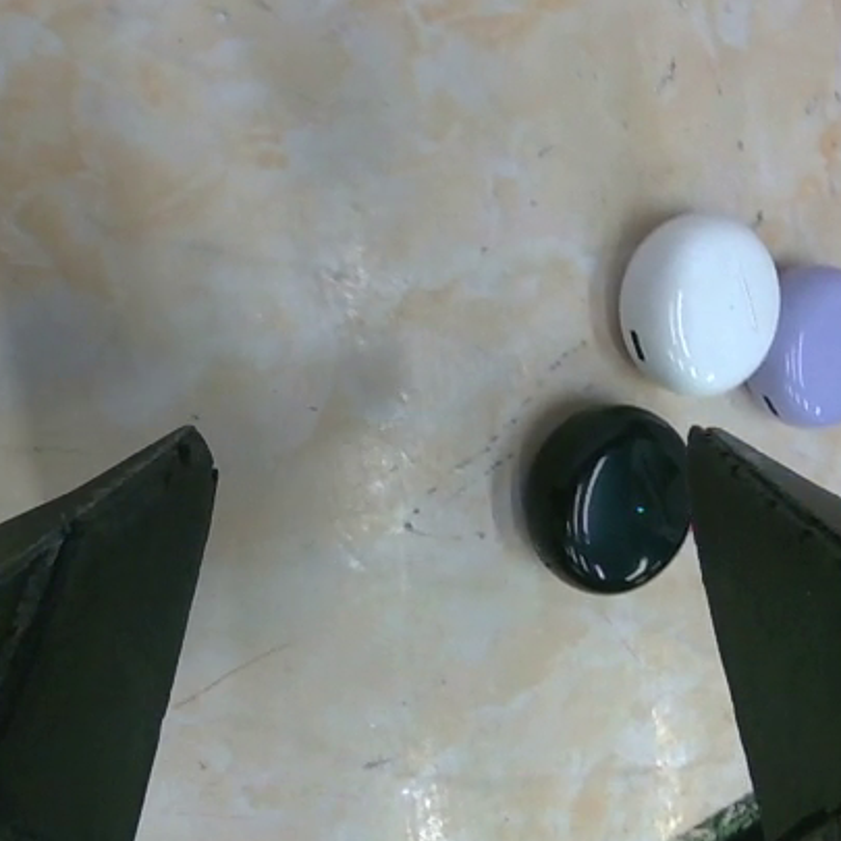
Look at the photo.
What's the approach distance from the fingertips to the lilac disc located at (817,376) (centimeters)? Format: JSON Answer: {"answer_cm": 6.3}
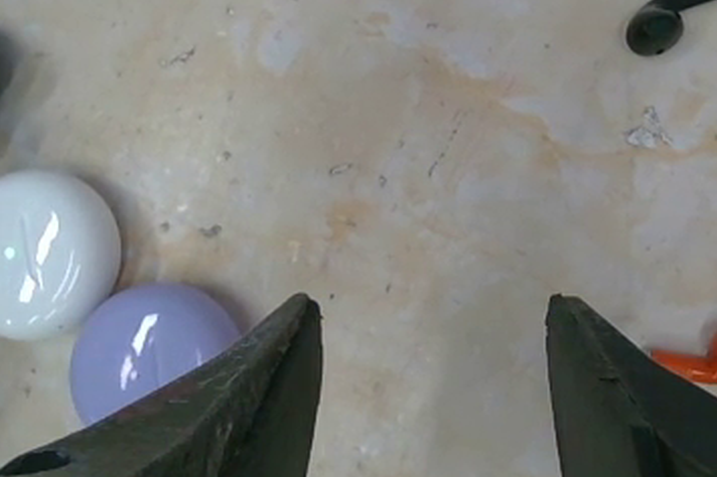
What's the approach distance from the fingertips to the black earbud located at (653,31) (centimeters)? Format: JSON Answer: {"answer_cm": 9.0}
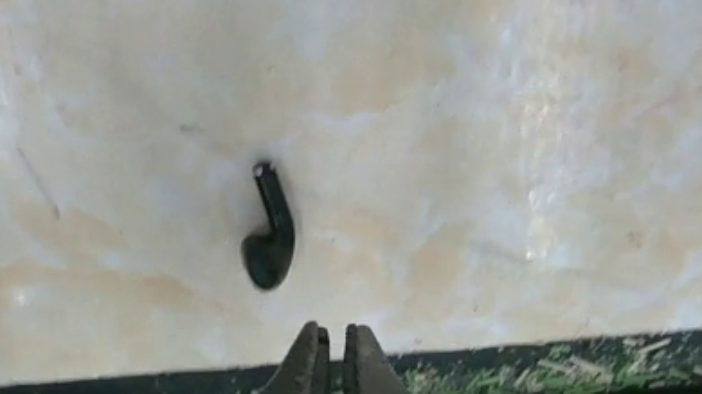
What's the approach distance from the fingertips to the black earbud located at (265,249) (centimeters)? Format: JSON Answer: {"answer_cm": 3.9}
